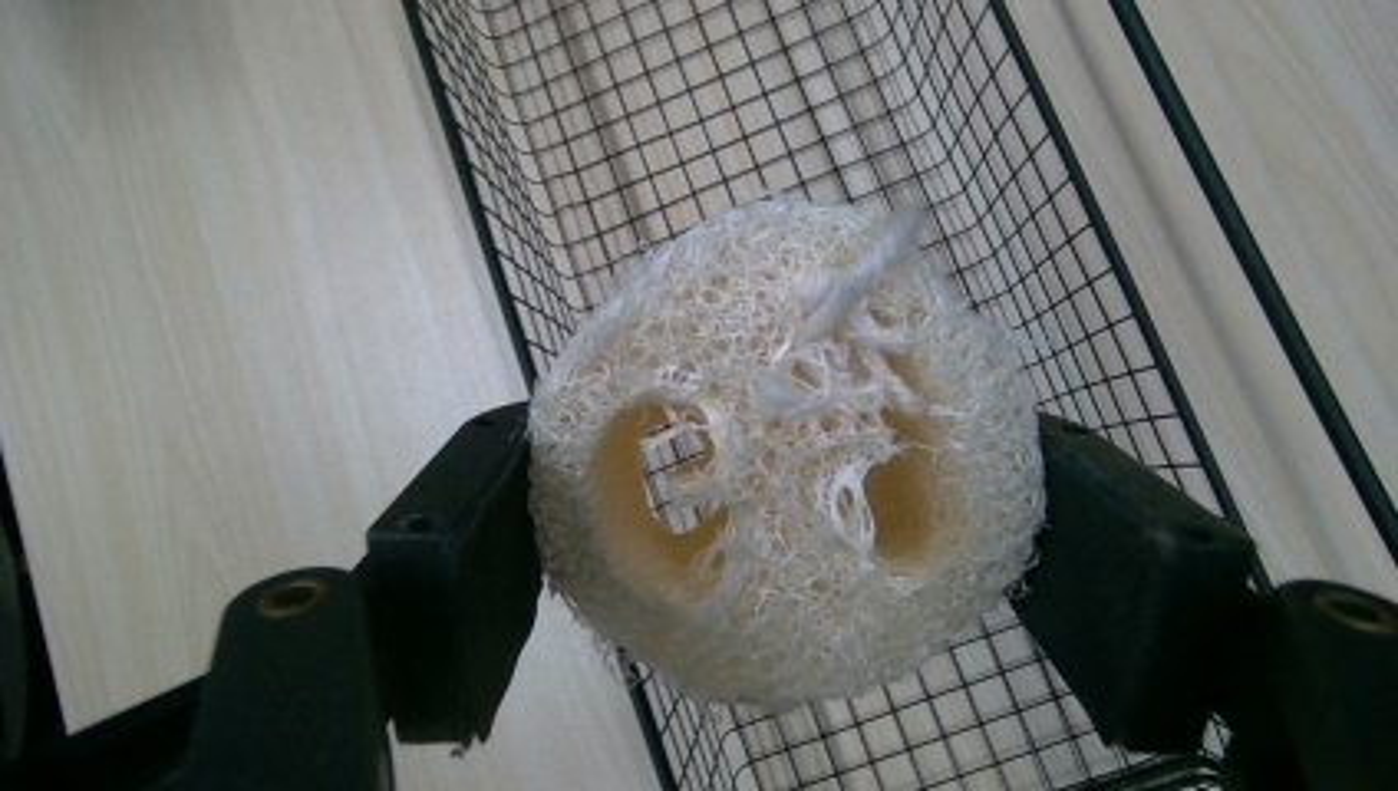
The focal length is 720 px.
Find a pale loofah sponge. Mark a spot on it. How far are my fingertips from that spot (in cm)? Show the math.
Where the fingertips would meet: pixel (753, 450), depth ≈ 11.2 cm
Pale loofah sponge: pixel (789, 469), depth ≈ 7.2 cm
Ahead = object depth - fingertip depth = 7.2 - 11.2 = -4.0 cm
Right of the fingertips ≈ 0.0 cm
Down from the fingertips ≈ -0.1 cm
Straight-line distance = √(ahead² + right² + down²) = √((-4.0)² + 0.0² + (-0.1)²) = 4.0 cm
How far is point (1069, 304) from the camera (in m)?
0.246
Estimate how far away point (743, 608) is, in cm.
7.3
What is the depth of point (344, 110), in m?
0.290
